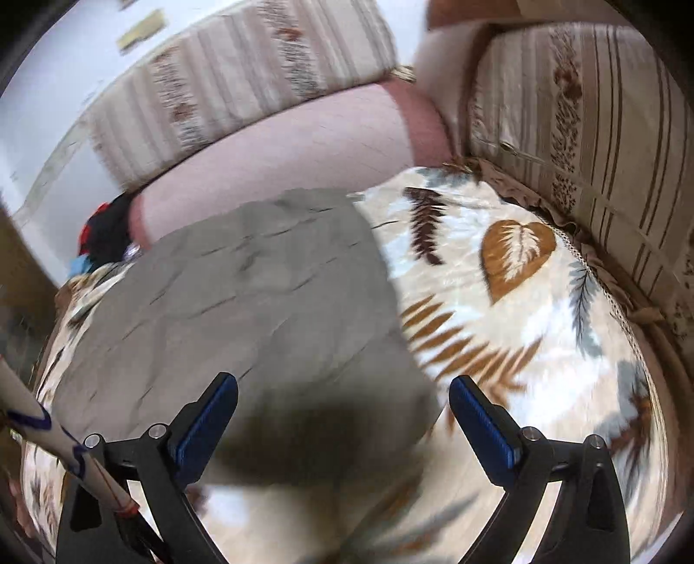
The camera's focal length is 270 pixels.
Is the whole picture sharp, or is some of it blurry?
Some of it is blurry
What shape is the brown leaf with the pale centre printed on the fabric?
It is shaped like a heart with a pointed tip.
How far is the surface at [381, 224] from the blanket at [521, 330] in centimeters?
My estimate is 24.9 cm.
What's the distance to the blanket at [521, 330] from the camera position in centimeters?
Maybe 22.0 cm.
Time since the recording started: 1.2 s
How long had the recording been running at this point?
The recording had been running for 1.2 seconds.
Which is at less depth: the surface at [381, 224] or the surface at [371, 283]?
The closer one is the surface at [371, 283].
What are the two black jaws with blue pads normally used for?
Gripping and picking things up
